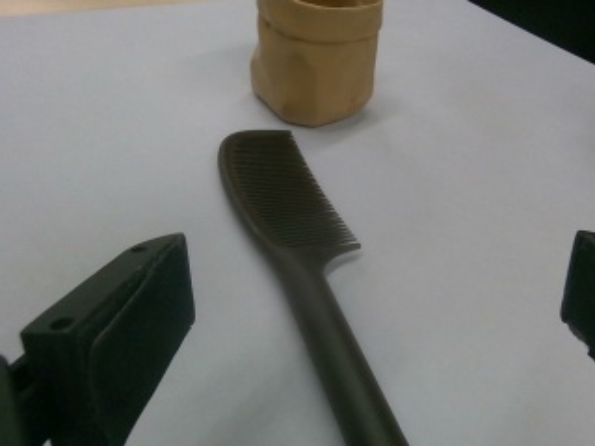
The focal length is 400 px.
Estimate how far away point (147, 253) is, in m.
0.08
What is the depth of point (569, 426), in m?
0.17
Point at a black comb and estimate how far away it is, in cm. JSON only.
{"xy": [294, 222], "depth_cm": 20.4}
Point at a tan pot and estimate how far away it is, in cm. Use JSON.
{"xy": [313, 60], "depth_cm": 23.1}
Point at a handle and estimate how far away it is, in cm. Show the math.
Pixel: (359, 406)
Edges: (312, 363), (356, 342)
Size in the image = sqrt((356 - 312)**2 + (363 - 342)**2) = 49 px
Actual size ~ 1.9 cm
Distance from the camera = focal length * actual size / size in the image = 400 * 1.9 / 49 = 15.5 cm
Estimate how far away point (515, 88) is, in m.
0.39
